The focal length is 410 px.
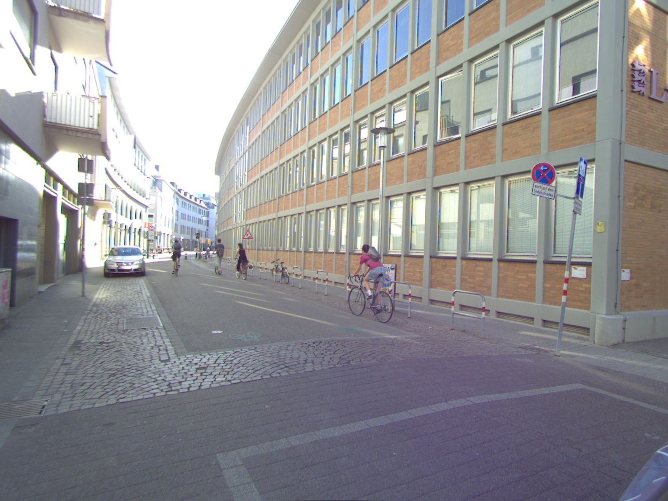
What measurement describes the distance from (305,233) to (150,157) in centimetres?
5787

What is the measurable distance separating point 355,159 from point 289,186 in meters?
8.82

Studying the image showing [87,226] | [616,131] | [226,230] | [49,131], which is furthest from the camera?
[226,230]

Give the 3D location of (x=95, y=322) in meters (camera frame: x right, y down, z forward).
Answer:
(-4.68, 1.36, 8.21)

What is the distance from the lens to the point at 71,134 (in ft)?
37.6

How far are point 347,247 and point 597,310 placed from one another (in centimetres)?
1023

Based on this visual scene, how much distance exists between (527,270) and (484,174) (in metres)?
2.62

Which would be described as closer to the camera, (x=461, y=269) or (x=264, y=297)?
(x=461, y=269)

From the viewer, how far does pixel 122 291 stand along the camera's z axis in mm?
13198

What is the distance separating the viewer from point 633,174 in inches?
318

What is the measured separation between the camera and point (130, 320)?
8270mm

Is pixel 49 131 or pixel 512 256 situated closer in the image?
pixel 512 256

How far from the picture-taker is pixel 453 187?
11.7 m

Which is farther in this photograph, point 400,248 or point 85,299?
point 400,248

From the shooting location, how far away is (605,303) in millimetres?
7757

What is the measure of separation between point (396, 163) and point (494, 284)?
5685 millimetres

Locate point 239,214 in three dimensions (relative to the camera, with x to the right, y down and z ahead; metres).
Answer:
(-9.17, -3.37, 40.15)

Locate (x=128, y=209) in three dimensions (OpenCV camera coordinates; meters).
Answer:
(-27.55, -5.29, 55.89)

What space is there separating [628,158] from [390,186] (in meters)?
7.39

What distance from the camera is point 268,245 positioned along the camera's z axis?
1115 inches

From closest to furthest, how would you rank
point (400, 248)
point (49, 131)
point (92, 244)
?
point (49, 131), point (400, 248), point (92, 244)

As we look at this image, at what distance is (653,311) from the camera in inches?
326

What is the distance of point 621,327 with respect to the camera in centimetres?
758
